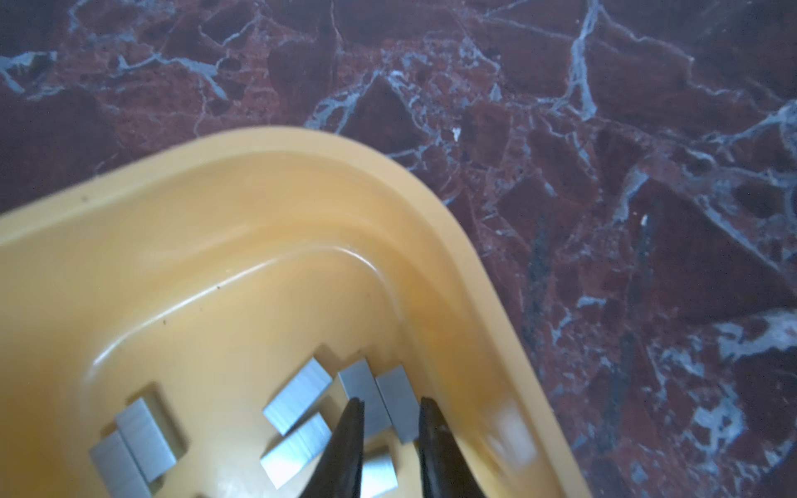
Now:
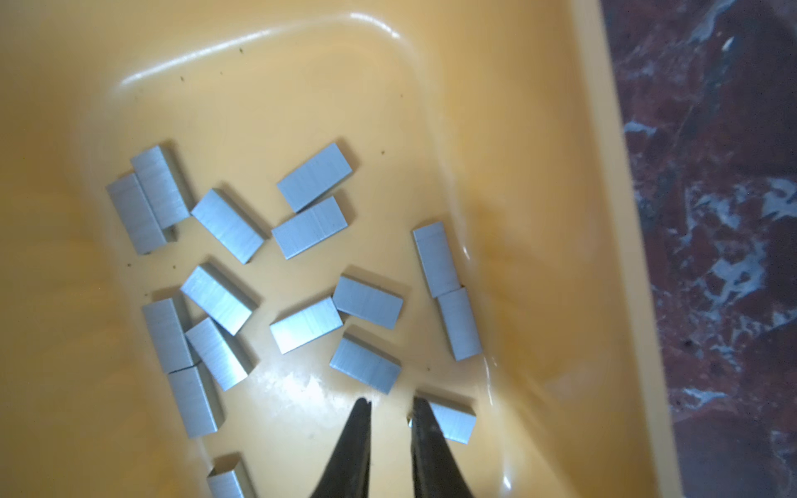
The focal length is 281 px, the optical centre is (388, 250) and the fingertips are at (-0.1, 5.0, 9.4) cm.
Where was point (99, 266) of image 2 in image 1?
out of view
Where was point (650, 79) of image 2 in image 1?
[589, 258]
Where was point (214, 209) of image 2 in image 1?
[201, 452]
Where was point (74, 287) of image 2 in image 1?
out of view
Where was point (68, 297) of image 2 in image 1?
out of view
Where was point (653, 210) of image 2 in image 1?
[623, 372]
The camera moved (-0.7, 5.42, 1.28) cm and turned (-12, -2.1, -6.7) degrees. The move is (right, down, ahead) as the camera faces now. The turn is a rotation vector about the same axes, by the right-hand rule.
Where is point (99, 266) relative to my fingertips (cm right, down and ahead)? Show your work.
Match in image 1: out of view, so can't triangulate
Depth by eye ≈ 10.4 cm
Right of the camera = (x - centre x) × depth / focal length = (99 - 388) × 10.4 / 281 = -10.7 cm
Down from the camera = (y - centre y) × depth / focal length = (266 - 250) × 10.4 / 281 = 0.6 cm
From the fingertips = (right, down, depth) - fingertips = (-10.7, 0.6, 10.4) - (-0.1, 5.0, 9.4) = (-10.6, -4.4, 1.0) cm
Between the fingers? no
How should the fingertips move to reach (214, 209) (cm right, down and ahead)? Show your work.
Match in image 1: (201, 452)
Lens distortion: small, but non-square pixels can throw off triangulation
Depth by eye ≈ 10.7 cm
Right of the camera = (x - centre x) × depth / focal length = (214 - 388) × 10.7 / 281 = -6.6 cm
Down from the camera = (y - centre y) × depth / focal length = (209 - 250) × 10.7 / 281 = -1.6 cm
From the fingertips = (right, down, depth) - fingertips = (-6.6, -1.6, 10.7) - (-0.1, 5.0, 9.4) = (-6.5, -6.6, 1.3) cm
Between the fingers? no
